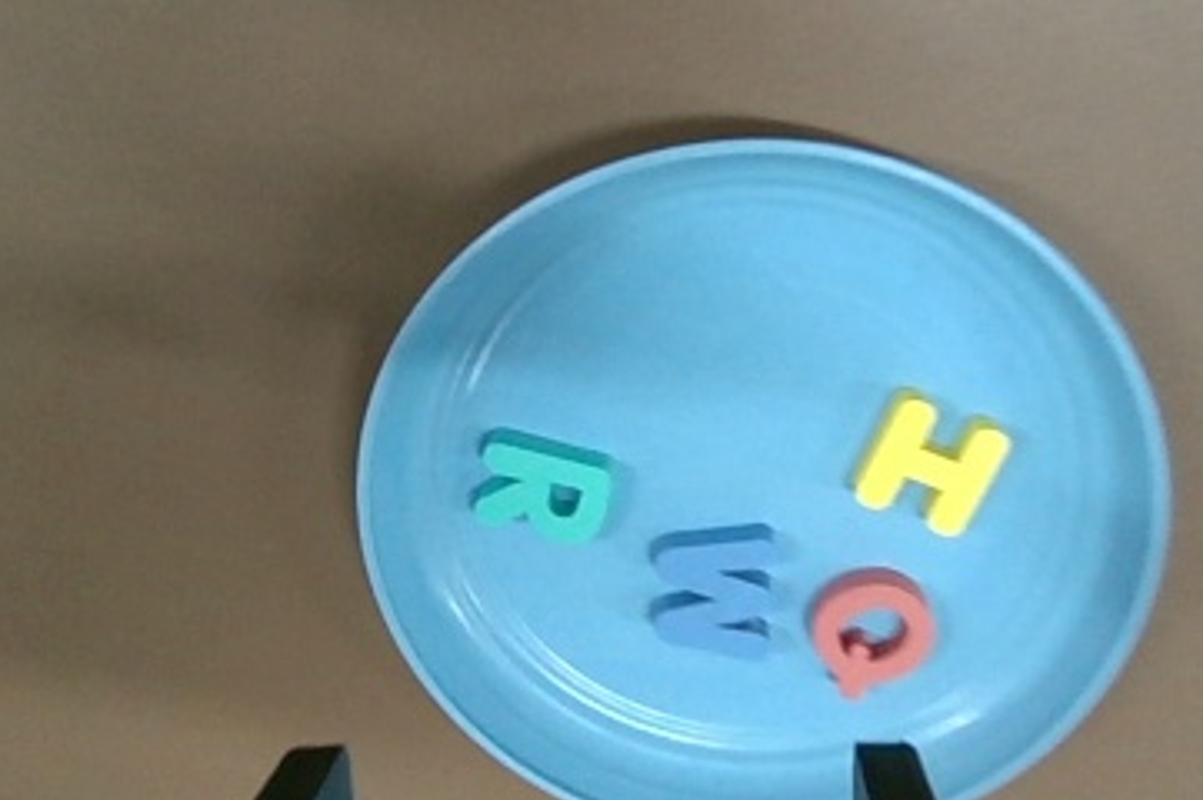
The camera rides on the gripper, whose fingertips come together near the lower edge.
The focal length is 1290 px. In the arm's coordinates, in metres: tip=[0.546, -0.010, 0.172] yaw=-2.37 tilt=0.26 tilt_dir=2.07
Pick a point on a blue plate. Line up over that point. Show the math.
Blue plate: at (714, 318)
Spot straight below the gripper: (682, 324)
Gap right in the picture: about 0.008 m
Gap up in the picture: about 0.002 m
Picture right, in the arm's axes = (cos(yaw), sin(yaw)) = (cos(-2.37), sin(-2.37)) = (-0.717, -0.697)
Picture up, in the arm's axes = (-sin(yaw), cos(yaw)) = (0.697, -0.717)
Move = gap right * picture right + gap up * picture up = 0.008 * (-0.717, -0.697) + 0.002 * (0.697, -0.717) = (-0.004, -0.007) m
Target = tip + move = (0.546, -0.010) + (-0.004, -0.007) = (0.542, -0.017) m
Distance to move = sqrt((-0.004)^2 + (-0.007)^2) = 0.008 m
Lined up before moving (within 0.02 m)? 0.008 < 0.02, so yes
